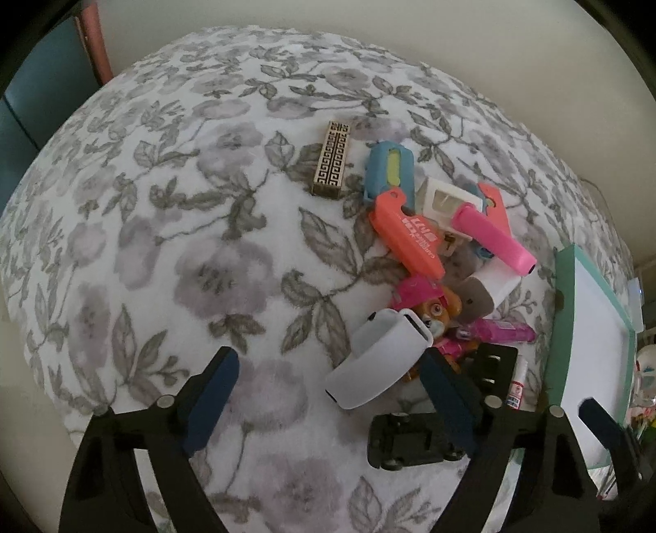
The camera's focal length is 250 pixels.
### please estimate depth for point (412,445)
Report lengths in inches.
The camera sees point (412,445) at a depth of 4.4 in.

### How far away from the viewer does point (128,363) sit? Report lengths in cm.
Point (128,363) is at a depth of 12.8 cm.

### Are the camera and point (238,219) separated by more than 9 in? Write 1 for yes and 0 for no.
0

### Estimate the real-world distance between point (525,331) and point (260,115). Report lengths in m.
Measured point to point, point (525,331) and point (260,115) are 0.304 m apart.

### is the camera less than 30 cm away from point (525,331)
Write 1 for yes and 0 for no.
1

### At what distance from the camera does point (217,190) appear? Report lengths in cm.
Point (217,190) sits 17.2 cm from the camera.

